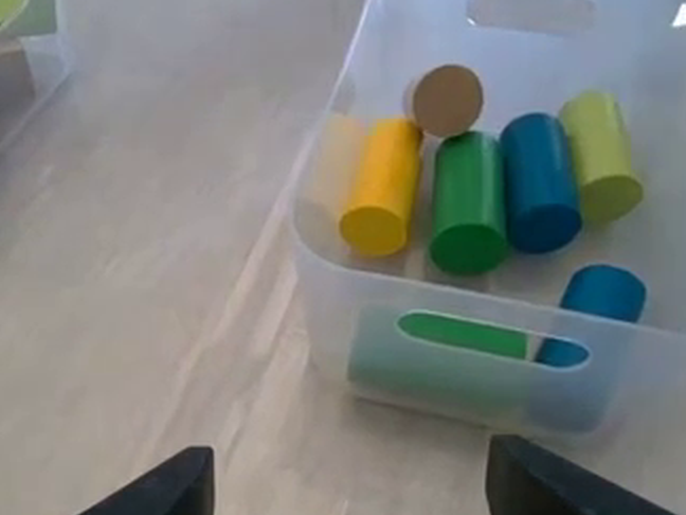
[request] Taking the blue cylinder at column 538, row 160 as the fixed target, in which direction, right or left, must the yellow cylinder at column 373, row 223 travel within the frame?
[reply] right
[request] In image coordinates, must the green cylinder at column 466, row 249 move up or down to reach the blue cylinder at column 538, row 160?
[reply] up
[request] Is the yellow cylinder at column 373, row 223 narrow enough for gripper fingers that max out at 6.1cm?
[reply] yes
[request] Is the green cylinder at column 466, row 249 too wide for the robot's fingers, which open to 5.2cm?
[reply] no
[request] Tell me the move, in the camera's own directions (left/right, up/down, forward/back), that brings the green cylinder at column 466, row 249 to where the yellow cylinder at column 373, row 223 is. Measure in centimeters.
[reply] 3.7cm to the left; 1.2cm up; 0.8cm forward
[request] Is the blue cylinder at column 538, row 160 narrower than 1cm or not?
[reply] no
